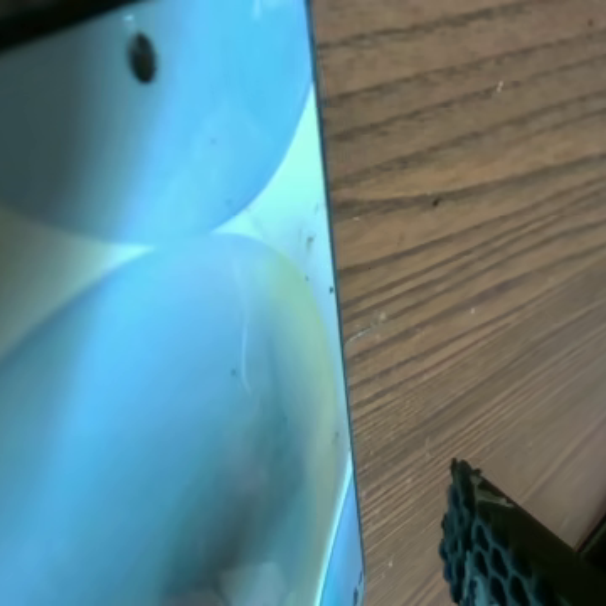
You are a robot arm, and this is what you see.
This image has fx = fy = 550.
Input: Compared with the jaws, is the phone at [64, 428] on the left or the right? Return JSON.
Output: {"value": "left"}
